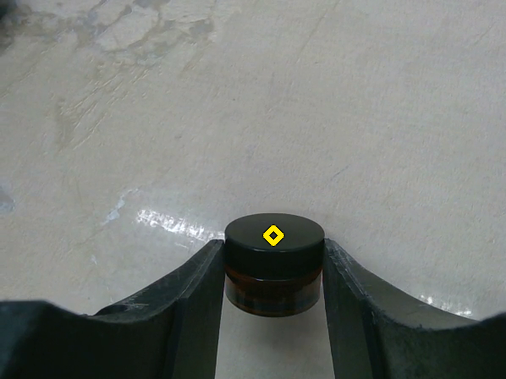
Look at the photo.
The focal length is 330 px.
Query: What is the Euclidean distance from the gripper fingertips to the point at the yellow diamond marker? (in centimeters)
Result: 1.0
